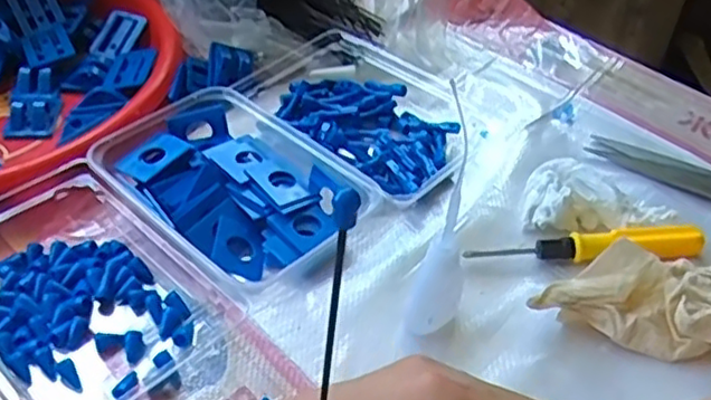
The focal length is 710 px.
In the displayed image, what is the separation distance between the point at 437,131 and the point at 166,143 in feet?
0.623

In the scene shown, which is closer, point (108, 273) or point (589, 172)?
point (108, 273)

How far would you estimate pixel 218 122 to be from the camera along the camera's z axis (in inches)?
19.62

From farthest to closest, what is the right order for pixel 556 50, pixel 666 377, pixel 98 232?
pixel 556 50 → pixel 98 232 → pixel 666 377

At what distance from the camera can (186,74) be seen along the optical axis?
0.534 meters

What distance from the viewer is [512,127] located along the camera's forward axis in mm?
536

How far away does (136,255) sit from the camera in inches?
16.91

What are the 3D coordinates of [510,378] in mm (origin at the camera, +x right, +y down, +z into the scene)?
(83, 96, 381)

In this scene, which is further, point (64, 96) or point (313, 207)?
point (64, 96)

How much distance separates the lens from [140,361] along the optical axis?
0.384m

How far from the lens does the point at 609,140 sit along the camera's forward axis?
0.521 metres

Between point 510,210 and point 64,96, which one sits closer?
point 510,210

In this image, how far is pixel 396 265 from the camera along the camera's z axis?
43.4cm

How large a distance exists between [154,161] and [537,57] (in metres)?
0.335

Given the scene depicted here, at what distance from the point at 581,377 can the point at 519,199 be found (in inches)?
5.19

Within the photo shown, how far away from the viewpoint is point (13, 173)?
0.435m

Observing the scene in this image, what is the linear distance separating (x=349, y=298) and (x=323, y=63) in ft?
0.764

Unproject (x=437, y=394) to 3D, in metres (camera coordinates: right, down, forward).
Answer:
(0.024, 0.056, 0.204)

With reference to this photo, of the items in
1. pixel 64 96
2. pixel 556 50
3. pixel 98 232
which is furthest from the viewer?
pixel 556 50

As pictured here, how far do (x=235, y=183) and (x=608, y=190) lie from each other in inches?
9.37

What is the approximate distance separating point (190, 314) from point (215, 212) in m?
0.069

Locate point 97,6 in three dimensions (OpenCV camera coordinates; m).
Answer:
(-0.223, -0.168, 0.617)

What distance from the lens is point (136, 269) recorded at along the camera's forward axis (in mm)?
424
